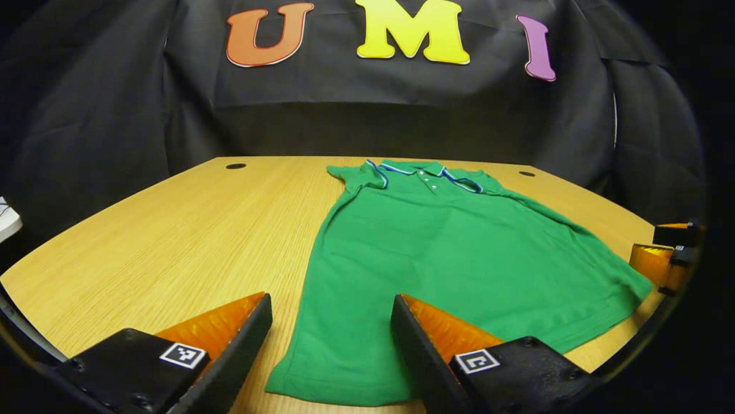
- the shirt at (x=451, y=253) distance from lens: 237 millimeters
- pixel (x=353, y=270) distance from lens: 206 millimeters
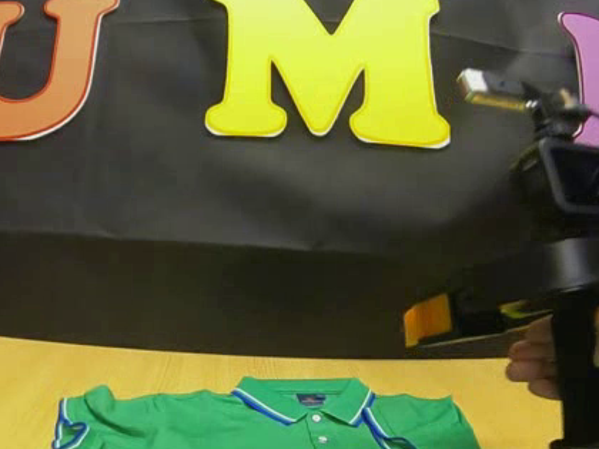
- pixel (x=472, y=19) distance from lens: 658 millimeters
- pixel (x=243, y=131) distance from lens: 608 millimeters
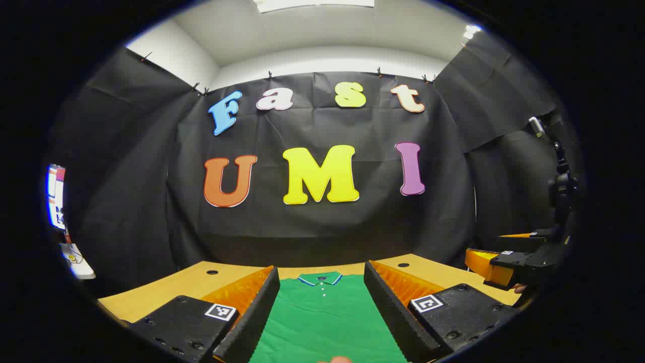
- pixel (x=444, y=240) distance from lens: 604 millimeters
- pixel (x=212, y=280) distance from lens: 374 millimeters
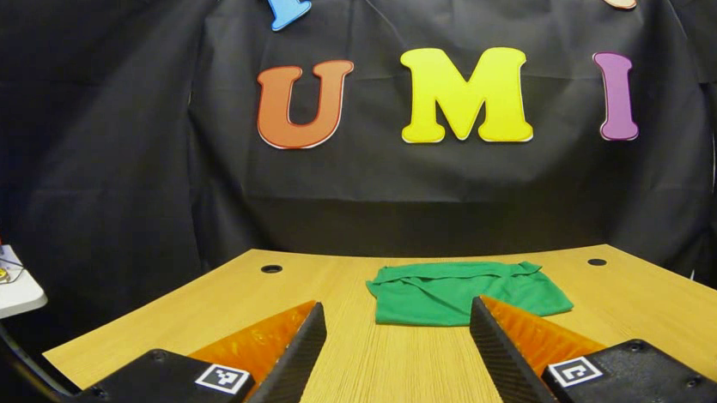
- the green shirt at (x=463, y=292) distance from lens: 484 millimeters
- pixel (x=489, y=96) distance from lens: 595 millimeters
